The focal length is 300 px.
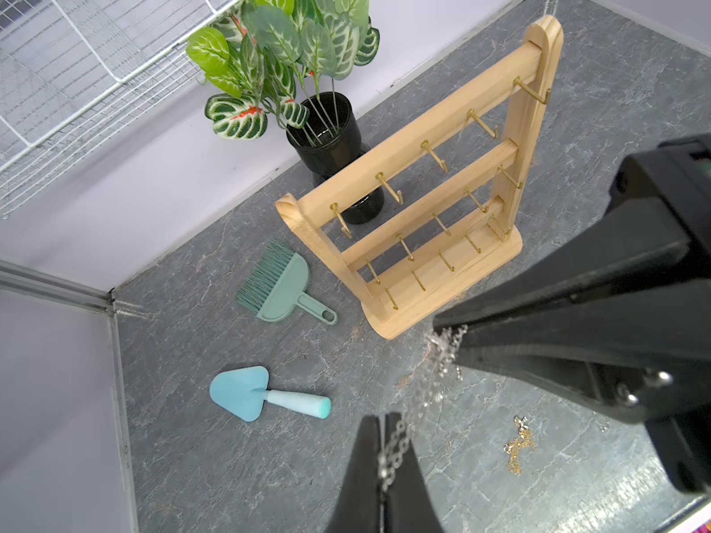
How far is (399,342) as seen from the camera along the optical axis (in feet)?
1.42

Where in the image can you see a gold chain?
[518, 447]

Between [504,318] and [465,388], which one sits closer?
[504,318]

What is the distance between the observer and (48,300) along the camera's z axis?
2.064ft

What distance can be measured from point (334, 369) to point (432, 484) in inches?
7.30

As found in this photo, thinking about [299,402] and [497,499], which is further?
[299,402]

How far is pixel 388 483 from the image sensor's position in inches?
2.71

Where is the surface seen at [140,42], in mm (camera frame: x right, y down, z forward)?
(-296, -290, 430)

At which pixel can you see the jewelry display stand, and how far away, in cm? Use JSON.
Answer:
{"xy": [424, 208], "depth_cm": 29.2}

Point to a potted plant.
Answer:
[327, 129]

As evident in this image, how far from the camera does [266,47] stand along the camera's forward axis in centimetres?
33.1

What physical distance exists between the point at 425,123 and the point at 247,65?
211 millimetres

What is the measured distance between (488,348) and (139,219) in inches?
28.11

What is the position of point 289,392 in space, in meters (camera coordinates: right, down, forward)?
(-0.093, 0.171, 0.442)

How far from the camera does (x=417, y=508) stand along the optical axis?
6.1 centimetres

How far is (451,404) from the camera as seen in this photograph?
38.4cm

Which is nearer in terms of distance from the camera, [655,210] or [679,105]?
[655,210]

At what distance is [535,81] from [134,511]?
720 mm

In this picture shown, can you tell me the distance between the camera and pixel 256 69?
308 mm

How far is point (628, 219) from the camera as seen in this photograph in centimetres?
8.4
